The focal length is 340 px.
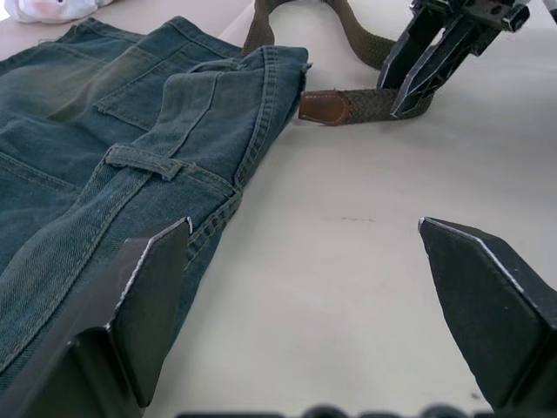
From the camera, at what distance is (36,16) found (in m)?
0.497

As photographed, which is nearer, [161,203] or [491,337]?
[491,337]

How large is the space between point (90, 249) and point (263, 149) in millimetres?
129

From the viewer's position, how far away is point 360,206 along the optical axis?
0.218m

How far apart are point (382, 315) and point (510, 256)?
10.6 centimetres

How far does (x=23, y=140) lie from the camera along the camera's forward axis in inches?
11.32

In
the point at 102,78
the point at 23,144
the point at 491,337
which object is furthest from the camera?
the point at 102,78

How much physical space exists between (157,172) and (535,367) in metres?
0.211

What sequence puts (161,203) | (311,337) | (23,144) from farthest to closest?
(23,144) > (161,203) > (311,337)

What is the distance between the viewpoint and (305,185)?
23.6 centimetres

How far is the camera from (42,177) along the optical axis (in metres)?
0.260

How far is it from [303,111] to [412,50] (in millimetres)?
102

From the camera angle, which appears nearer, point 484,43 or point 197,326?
point 197,326

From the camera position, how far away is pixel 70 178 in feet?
0.832

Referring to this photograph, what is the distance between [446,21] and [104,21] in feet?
1.568

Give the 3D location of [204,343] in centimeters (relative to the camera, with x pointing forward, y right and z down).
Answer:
(16.9, -3.6, 6.7)

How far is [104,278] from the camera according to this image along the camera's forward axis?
6.7cm

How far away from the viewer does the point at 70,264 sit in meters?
0.192

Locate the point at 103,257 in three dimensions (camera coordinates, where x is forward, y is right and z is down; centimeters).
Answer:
(19.4, -10.0, 2.8)

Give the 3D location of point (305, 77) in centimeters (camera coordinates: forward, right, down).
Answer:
(30.0, 2.3, -11.5)

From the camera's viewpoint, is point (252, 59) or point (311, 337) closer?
point (311, 337)

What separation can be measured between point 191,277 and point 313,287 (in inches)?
2.59

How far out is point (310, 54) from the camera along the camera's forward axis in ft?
1.193
